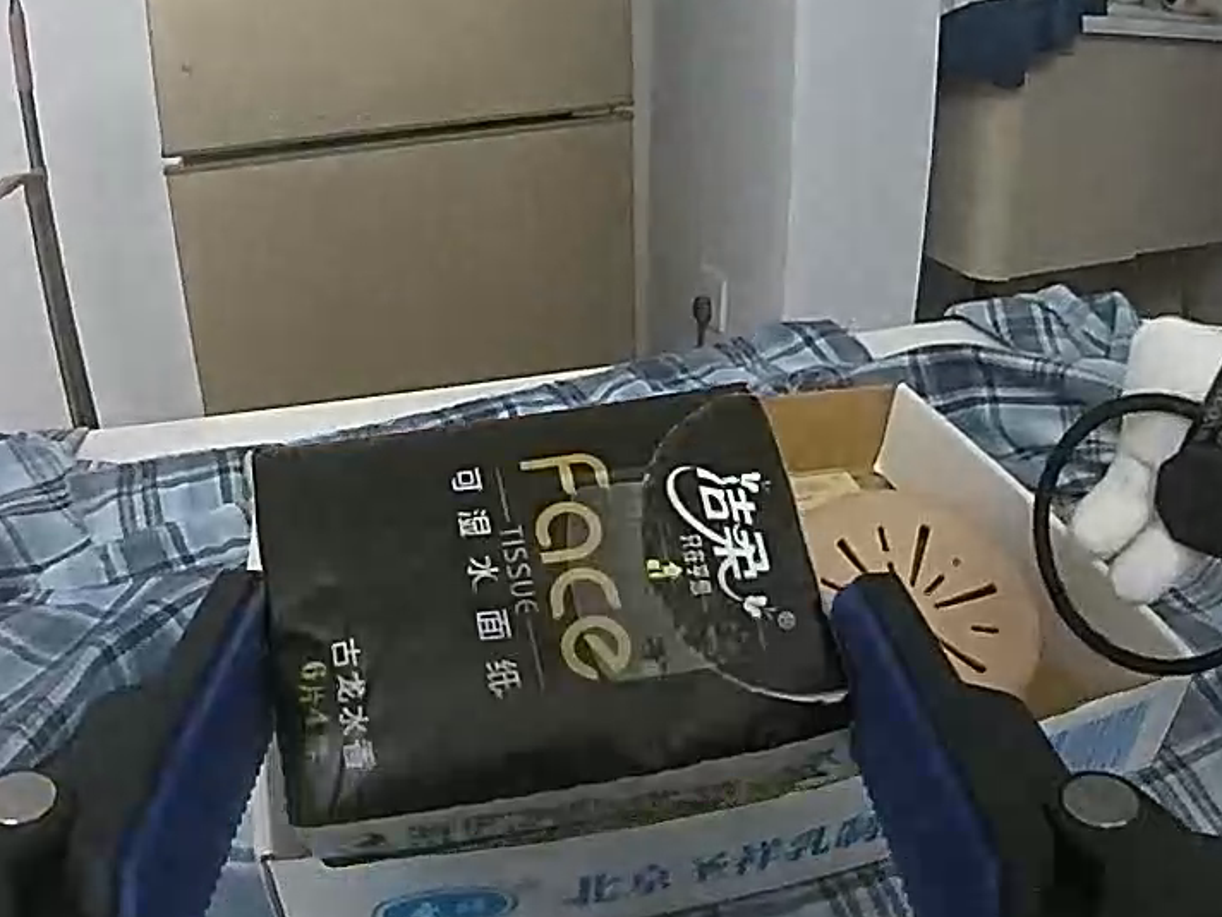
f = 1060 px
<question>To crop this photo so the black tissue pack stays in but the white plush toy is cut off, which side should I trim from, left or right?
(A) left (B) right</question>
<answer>B</answer>
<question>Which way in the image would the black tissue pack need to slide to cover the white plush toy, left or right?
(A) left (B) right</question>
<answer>B</answer>
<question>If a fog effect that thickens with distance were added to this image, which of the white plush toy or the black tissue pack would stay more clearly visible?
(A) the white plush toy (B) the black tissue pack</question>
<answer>B</answer>
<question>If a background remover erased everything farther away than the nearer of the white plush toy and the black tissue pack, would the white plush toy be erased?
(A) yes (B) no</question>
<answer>A</answer>
